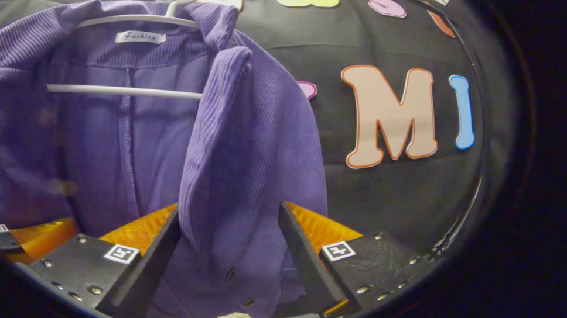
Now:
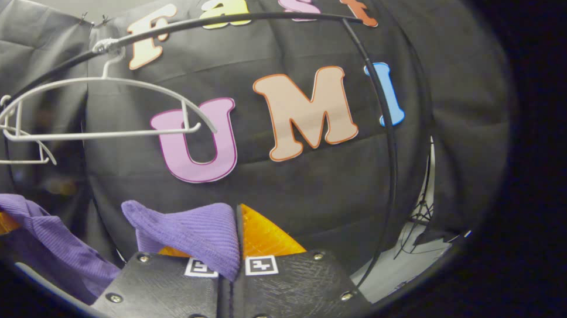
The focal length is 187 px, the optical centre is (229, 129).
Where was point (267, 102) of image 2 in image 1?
[356, 96]
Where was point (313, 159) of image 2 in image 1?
[388, 172]
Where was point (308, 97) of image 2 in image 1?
[399, 99]
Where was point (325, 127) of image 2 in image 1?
[409, 138]
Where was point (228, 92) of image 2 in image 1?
[308, 77]
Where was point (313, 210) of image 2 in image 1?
[369, 231]
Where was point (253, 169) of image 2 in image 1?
[324, 173]
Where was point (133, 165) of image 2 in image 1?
hidden
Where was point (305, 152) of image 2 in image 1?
[383, 162]
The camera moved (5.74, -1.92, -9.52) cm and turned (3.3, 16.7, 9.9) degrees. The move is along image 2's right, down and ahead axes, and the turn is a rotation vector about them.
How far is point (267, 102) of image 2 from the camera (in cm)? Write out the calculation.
Match in image 1: (356, 96)
Lens distortion: too large to triangulate
Estimated depth ≈ 56.5 cm
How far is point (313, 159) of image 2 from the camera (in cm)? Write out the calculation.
Match in image 1: (388, 172)
Lens distortion: too large to triangulate
Estimated depth ≈ 54.8 cm
